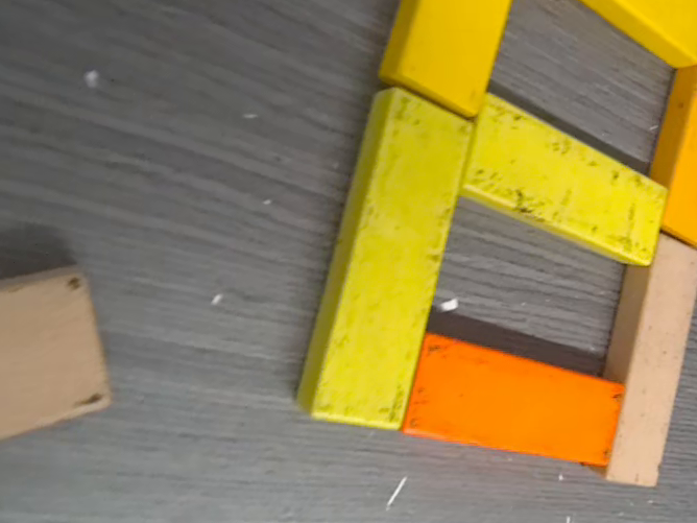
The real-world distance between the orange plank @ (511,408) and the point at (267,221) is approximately 9.5cm.
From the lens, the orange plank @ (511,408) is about 22.2cm away.
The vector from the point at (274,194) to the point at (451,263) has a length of 6.1cm.
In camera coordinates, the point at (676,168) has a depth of 25.0cm.
